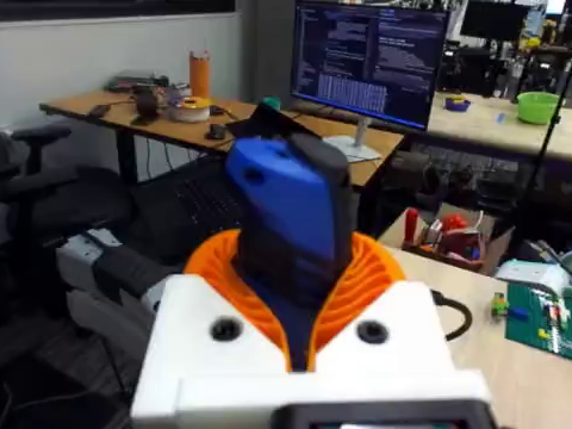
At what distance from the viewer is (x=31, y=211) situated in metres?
1.56

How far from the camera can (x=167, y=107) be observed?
6.685 feet

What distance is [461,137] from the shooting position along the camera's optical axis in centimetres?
205.8

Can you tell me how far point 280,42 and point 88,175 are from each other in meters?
1.78

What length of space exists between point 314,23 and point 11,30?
1.42m

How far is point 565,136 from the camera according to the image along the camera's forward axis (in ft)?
6.99

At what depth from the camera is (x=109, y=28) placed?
95.60 inches

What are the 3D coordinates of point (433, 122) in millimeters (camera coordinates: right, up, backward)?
(753, 474, -2227)

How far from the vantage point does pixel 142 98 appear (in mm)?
2071

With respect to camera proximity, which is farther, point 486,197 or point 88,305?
point 486,197

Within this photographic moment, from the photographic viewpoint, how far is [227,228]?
0.97 meters

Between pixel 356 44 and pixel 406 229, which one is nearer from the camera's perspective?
pixel 406 229

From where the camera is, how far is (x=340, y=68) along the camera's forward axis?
161.0 centimetres

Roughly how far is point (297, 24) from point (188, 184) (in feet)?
2.94

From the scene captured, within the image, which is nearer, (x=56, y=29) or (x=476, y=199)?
(x=56, y=29)

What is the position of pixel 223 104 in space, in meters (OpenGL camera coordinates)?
(-0.320, 0.565, -2.221)

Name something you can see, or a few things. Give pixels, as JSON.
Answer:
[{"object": "screwdriver", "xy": [286, 215]}]

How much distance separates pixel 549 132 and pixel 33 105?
7.621 feet
